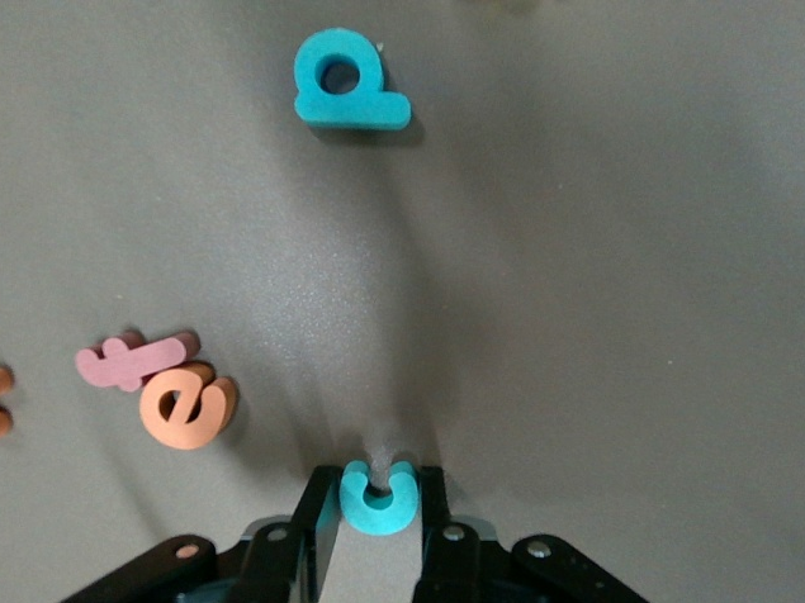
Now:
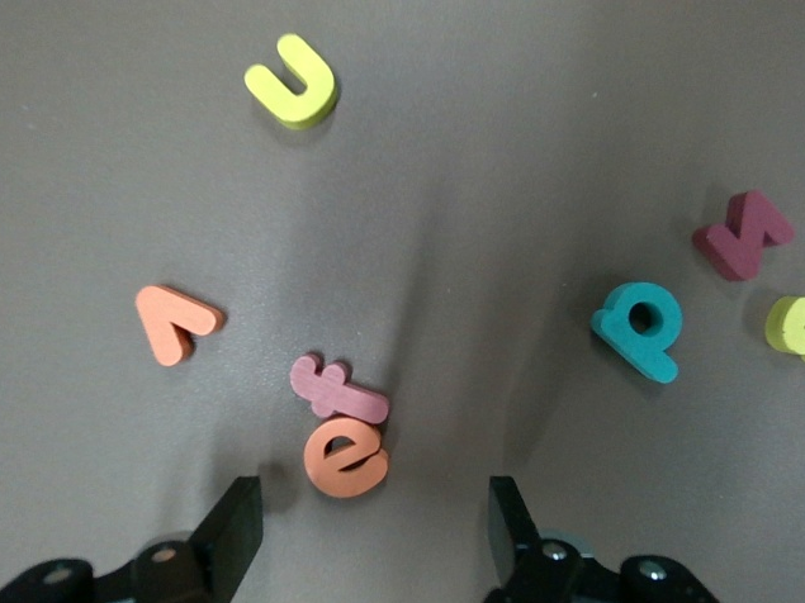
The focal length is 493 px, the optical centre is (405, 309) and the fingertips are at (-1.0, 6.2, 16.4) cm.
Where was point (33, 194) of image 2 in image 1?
out of view
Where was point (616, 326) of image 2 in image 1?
[315, 104]
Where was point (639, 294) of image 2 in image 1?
[311, 54]
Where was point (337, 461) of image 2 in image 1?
[178, 416]
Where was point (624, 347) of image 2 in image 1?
[338, 118]
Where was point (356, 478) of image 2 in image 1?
[206, 418]
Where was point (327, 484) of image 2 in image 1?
[187, 441]
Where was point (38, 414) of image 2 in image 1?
out of view
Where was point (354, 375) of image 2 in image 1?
[144, 334]
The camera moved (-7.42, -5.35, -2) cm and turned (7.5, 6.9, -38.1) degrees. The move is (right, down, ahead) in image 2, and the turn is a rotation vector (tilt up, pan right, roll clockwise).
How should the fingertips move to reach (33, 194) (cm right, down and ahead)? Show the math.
Match in image 1: out of view, so can't triangulate
Depth ≈ 15.8 cm
Right of the camera ≈ -12.1 cm
Down from the camera ≈ -3.7 cm
From the fingertips = (right, down, depth) - fingertips = (-12.1, -3.7, 15.8) - (-1.0, 6.2, 16.4) = (-11.1, -9.9, -0.6) cm
Between the fingers? no
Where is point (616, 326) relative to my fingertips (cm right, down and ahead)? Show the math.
Match in image 1: (315, 104)
Lens distortion: small
Corrected for the turn = (315, 104) rotated by (-7.5, -6.9, 38.1) degrees = (384, 140)
Parallax in x = 384 - 616 = -232 px
Pixels from centre = 384 - 405 = -21 px
Depth = (focal length · move right - pixels from centre · move ahead) / parallax = (493 · (-7.42) - (-21) · (-2)) / (-232) = (-3658.06 - 42) / (-232) = -3700.06 / (-232) = 15.9 cm
Right of the camera = (x - centre x) · depth / focal length = (616 - 405) · 15.9 / 493 = 6.8 cm
Down from the camera = (y - centre y) · depth / focal length = (326 - 309) · 15.9 / 493 = 0.5 cm
From the fingertips = (right, down, depth) - fingertips = (6.8, 0.5, 15.9) - (-1.0, 6.2, 16.4) = (7.8, -5.7, -0.5) cm
Between the fingers? no
